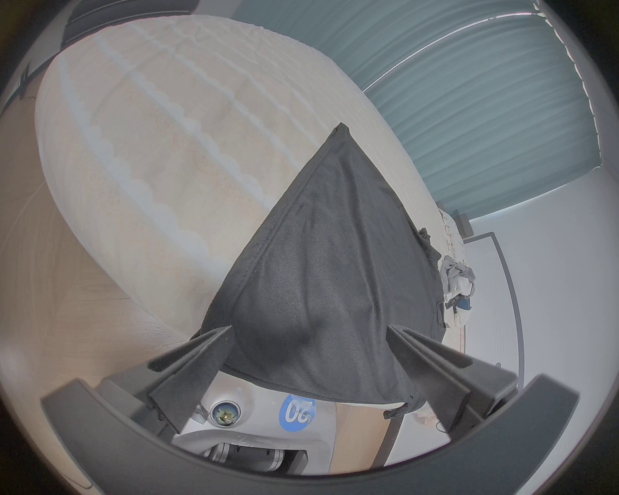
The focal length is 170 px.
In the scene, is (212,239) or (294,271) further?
(294,271)

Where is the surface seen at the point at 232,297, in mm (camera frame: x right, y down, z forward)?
(-55, 35, 112)

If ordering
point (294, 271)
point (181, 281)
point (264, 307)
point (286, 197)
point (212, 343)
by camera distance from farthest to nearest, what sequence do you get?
point (286, 197), point (294, 271), point (264, 307), point (181, 281), point (212, 343)

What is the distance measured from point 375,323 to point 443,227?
4.525 ft

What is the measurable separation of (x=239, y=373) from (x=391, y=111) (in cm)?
176.4

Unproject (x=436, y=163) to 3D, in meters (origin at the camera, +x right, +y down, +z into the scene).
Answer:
(1.206, -0.800, 1.238)

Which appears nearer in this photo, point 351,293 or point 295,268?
point 295,268

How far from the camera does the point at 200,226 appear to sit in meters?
0.111

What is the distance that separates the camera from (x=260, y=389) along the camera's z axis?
0.117 metres

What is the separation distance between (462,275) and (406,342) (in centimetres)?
81.4

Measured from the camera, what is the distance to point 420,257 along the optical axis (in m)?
0.404

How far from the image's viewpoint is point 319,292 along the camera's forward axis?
158mm

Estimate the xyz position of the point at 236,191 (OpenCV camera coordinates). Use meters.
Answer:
(-0.063, -0.050, 0.137)

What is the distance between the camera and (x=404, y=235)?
1.147 feet

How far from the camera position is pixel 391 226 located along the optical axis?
0.309 m

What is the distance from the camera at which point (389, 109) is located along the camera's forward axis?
42.36 inches

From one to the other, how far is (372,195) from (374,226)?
0.064 meters

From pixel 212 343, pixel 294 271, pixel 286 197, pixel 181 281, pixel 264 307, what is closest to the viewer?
pixel 212 343

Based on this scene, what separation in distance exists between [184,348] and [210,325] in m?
0.042

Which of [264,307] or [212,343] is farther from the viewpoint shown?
[264,307]

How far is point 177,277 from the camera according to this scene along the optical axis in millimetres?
96

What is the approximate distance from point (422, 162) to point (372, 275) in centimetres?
169.8

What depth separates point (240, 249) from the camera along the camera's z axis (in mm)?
128
